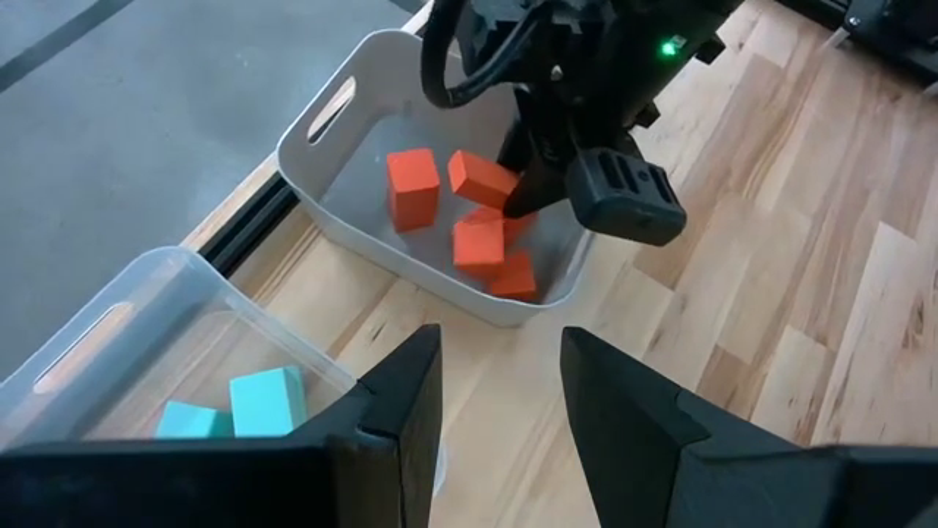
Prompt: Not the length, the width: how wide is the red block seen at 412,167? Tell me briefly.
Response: The red block seen at 412,167 is approximately 3.2 cm in width.

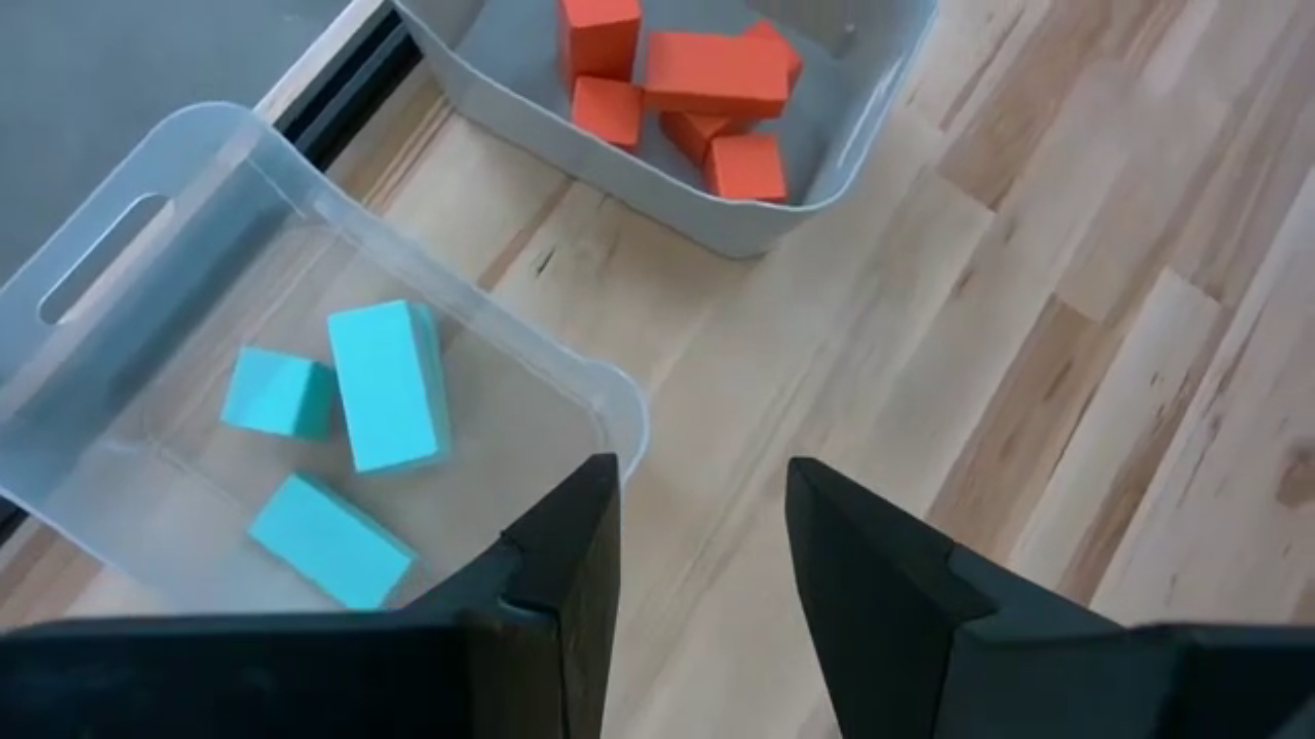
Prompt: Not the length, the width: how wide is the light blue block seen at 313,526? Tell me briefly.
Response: The light blue block seen at 313,526 is approximately 3.2 cm in width.

